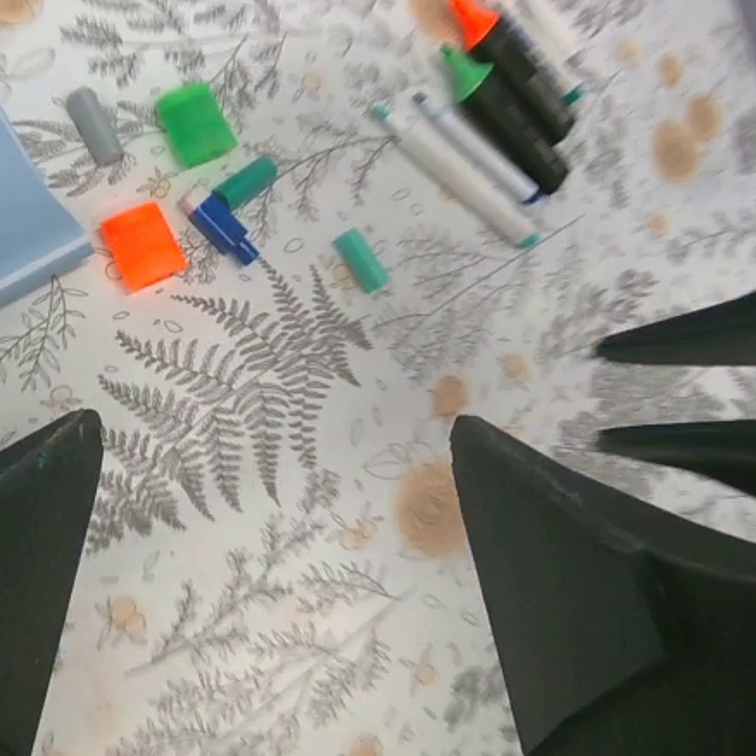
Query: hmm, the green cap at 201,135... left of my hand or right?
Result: Left.
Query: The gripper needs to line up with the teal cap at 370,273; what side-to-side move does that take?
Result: Right: 4.3 cm.
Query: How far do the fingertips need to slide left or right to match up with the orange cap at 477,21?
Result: Right: 10.3 cm.
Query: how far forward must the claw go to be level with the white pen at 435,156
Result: 21.3 cm.
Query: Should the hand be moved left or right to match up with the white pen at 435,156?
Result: Right.
